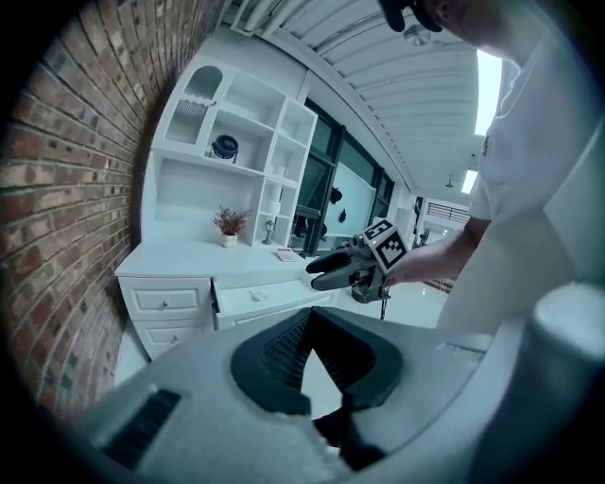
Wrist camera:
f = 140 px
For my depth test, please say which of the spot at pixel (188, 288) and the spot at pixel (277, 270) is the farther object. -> The spot at pixel (277, 270)
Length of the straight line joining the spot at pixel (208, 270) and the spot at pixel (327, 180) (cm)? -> Roughly 197.1 centimeters
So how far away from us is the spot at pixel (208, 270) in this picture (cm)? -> Roughly 54.8 centimeters
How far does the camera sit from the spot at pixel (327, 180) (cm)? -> Roughly 203.9 centimeters
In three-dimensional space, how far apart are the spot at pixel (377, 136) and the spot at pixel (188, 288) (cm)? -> Roughly 308.9 centimeters
